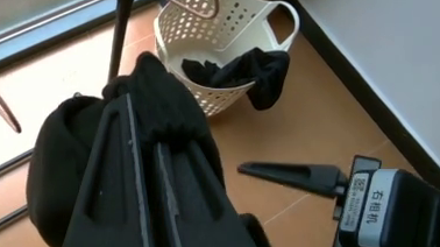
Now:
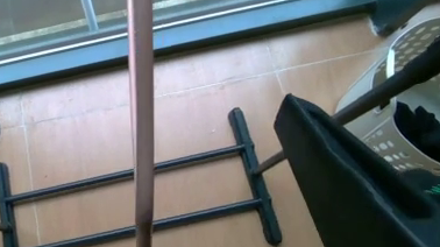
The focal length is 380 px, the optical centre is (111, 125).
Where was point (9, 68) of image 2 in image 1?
out of view
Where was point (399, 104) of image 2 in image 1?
[188, 62]
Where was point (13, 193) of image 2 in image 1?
out of view
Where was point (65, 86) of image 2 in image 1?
out of view
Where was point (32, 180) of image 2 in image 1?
out of view
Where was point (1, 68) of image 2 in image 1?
out of view
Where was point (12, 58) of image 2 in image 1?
out of view
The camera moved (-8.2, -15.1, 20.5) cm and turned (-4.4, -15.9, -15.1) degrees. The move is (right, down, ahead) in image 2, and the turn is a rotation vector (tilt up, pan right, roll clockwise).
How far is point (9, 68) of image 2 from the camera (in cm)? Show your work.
In image 1: out of view, so can't triangulate
Estimated depth ≈ 123.7 cm
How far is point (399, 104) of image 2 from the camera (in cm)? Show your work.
In image 1: (188, 62)
Lens distortion: too large to triangulate
Estimated depth ≈ 111.7 cm
